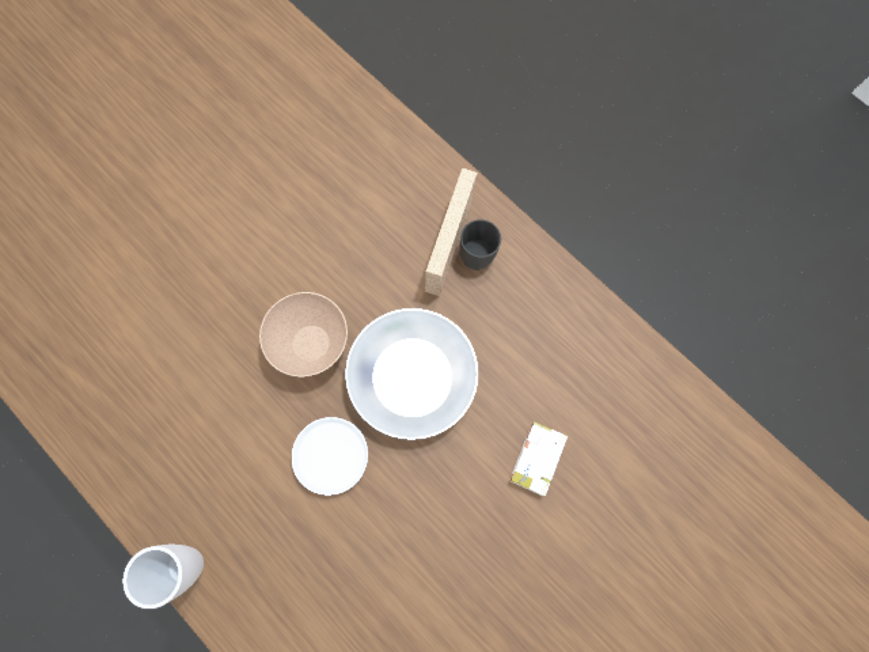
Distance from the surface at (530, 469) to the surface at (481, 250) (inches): 11.8 inches
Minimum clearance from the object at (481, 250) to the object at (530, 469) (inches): 8.5 inches
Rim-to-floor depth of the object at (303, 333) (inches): 2.0 inches
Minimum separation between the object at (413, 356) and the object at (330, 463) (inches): 0.8 inches
